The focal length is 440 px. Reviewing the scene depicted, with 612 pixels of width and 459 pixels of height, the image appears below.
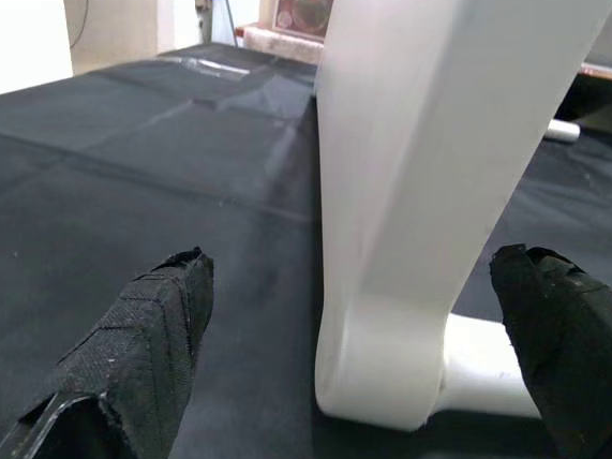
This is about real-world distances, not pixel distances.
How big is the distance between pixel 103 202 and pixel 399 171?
245 mm

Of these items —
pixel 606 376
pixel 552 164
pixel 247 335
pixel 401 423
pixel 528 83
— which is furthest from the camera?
pixel 552 164

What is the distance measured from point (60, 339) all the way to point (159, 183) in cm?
16.2

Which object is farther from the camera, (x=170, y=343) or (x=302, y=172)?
(x=302, y=172)

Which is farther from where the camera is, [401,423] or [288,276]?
[288,276]

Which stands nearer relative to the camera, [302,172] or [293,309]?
[293,309]

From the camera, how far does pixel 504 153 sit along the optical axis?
4.48 inches

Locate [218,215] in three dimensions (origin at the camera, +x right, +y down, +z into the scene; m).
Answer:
(-0.064, -0.010, 0.314)

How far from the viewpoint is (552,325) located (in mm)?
79

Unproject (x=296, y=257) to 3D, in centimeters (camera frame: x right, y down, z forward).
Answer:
(-0.6, 1.9, 28.5)

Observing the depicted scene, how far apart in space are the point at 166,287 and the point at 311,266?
7.90 inches

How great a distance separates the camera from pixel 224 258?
0.271 meters

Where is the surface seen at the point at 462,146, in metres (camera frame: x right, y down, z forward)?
(0.042, -0.023, 0.115)

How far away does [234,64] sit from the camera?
0.717 m

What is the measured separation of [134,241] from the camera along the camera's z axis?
0.271m

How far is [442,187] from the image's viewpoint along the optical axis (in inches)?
4.83

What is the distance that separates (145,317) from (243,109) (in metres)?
0.480

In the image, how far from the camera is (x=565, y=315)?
0.076 meters

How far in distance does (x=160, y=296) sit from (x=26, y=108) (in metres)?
0.443

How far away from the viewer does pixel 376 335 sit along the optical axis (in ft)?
0.505

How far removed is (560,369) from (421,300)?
0.228 feet

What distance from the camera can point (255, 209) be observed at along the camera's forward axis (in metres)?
0.328

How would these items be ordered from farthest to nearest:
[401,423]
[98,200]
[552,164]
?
[552,164]
[98,200]
[401,423]
